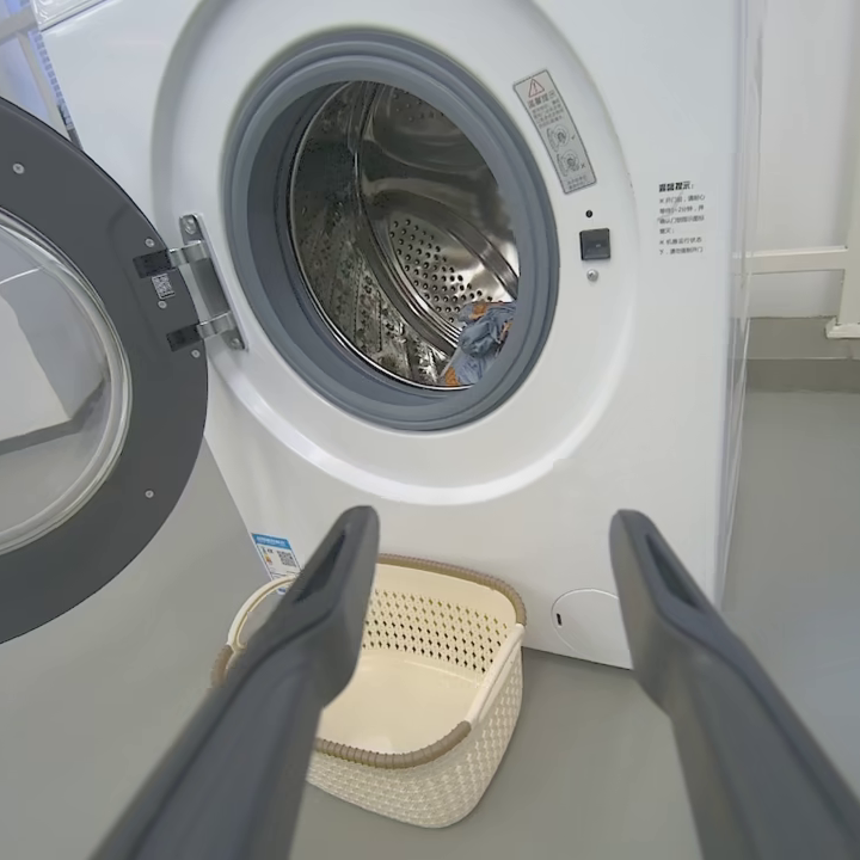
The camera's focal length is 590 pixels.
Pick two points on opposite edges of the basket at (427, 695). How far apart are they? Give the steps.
True span ≈ 22.6 cm
Edges: (383, 815), (473, 571)
Span in the image = √((473 − 383)² + (815 − 571)²) = 260 px
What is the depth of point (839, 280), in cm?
108.5
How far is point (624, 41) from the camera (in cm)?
34.3
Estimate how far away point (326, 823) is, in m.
0.529
